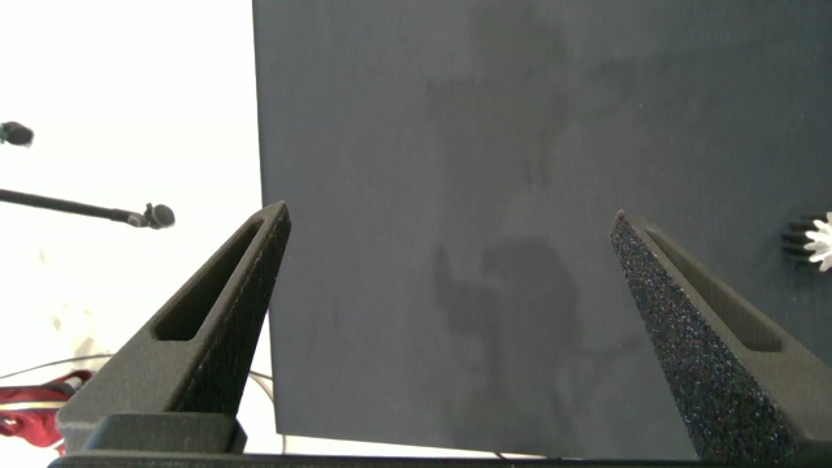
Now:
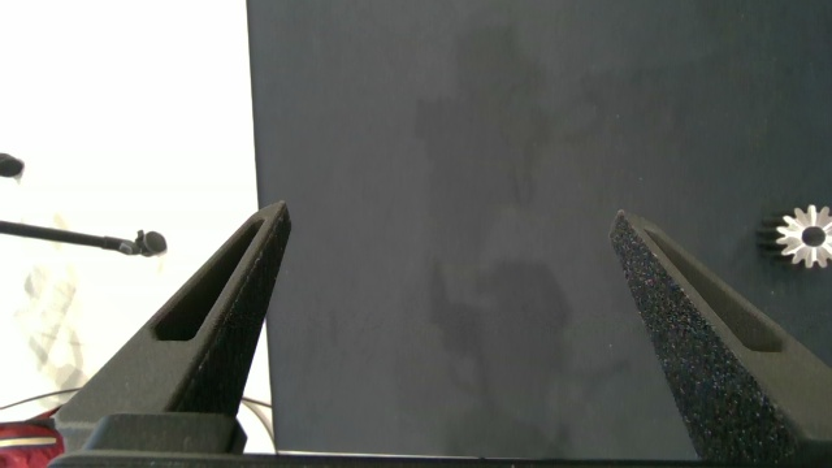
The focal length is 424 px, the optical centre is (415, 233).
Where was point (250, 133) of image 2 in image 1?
[254, 112]
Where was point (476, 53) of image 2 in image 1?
[492, 33]
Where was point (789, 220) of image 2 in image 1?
[820, 224]
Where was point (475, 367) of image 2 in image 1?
[479, 360]
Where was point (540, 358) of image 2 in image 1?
[546, 354]
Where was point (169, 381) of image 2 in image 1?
on the gripper
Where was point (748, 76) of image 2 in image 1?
[786, 64]
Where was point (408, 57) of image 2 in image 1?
[420, 36]
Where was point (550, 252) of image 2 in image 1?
[562, 247]
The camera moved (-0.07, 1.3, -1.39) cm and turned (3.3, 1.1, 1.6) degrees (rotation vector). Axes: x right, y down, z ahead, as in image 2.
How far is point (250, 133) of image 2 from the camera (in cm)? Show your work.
Same point in image 1: (254, 112)
Lens distortion: small
With the camera's turn undone = (254, 112) rotated by (-3.3, -1.1, -1.6) degrees = (244, 142)
Parallax in y = 142 − 133 = 9 px, too small to triangulate
Depth ≈ 47.8 cm
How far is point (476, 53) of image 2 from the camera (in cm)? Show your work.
Same point in image 1: (492, 33)
Lens distortion: small
With the camera's turn undone = (492, 33) rotated by (-3.3, -1.1, -1.6) degrees = (477, 61)
Parallax in y = 61 − 53 = 8 px, too small to triangulate
Depth ≈ 42.2 cm
